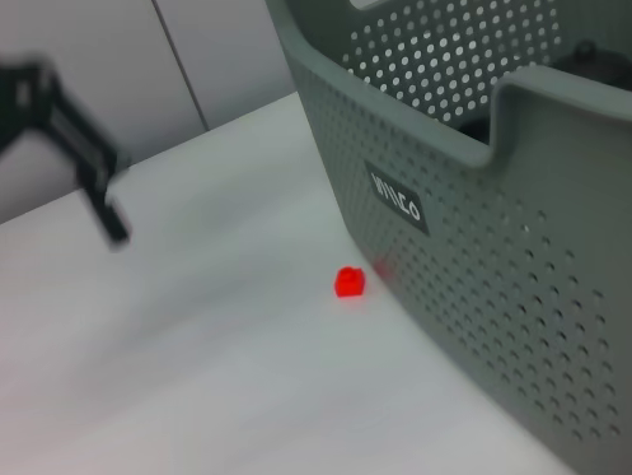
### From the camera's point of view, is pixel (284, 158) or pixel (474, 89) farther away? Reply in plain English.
Depth comparison of pixel (474, 89) and pixel (284, 158): the farther is pixel (284, 158).

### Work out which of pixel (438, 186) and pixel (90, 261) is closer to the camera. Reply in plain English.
Depth-wise, of pixel (438, 186) and pixel (90, 261), the nearer is pixel (438, 186).

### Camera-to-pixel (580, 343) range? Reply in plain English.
The depth of pixel (580, 343) is 250 mm.

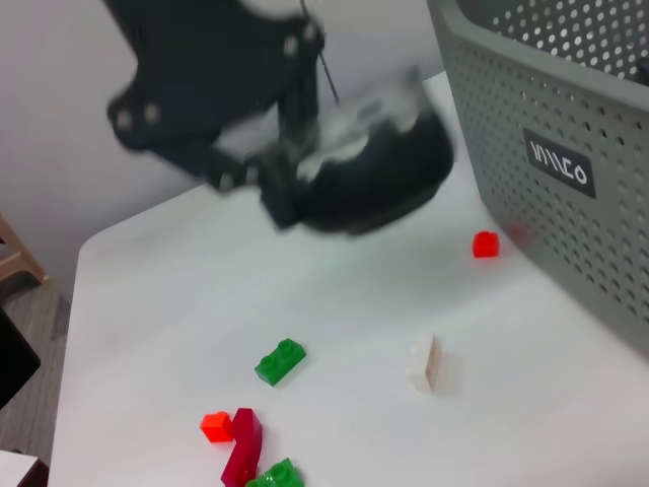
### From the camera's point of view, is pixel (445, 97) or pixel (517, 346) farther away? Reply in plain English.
Depth comparison of pixel (517, 346) and pixel (445, 97): the farther is pixel (445, 97).

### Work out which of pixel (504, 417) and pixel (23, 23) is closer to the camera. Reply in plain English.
Depth-wise, of pixel (504, 417) and pixel (23, 23), the nearer is pixel (504, 417).

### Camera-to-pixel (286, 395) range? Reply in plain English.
The depth of pixel (286, 395) is 383 mm.

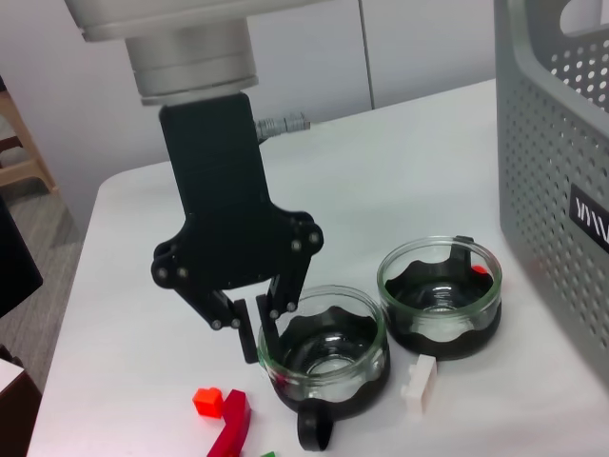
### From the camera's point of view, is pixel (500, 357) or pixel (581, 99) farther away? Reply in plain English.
Depth comparison of pixel (581, 99) and pixel (500, 357): the farther is pixel (500, 357).

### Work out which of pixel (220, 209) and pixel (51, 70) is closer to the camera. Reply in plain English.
Depth-wise, of pixel (220, 209) and pixel (51, 70), the nearer is pixel (220, 209).

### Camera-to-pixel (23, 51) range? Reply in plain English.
The depth of pixel (23, 51) is 593 mm.

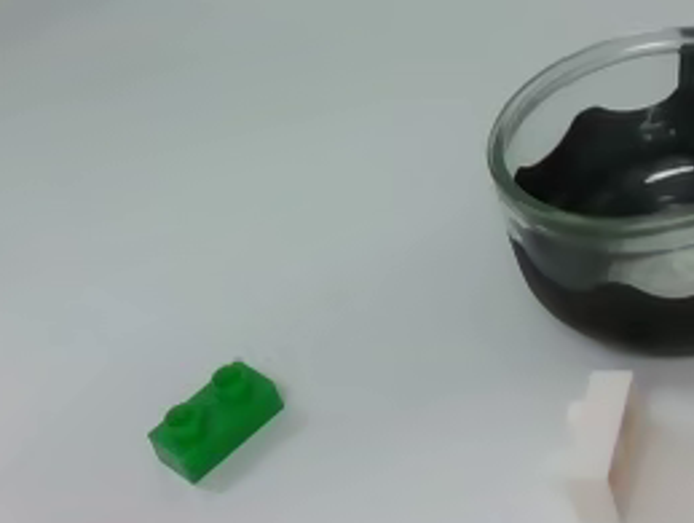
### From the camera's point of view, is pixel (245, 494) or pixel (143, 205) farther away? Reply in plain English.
Depth comparison of pixel (143, 205) and pixel (245, 494): the farther is pixel (143, 205).

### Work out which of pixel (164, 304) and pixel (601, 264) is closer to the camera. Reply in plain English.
Depth-wise, of pixel (164, 304) and pixel (601, 264), the nearer is pixel (601, 264).

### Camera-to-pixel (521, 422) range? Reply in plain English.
The depth of pixel (521, 422) is 384 mm.

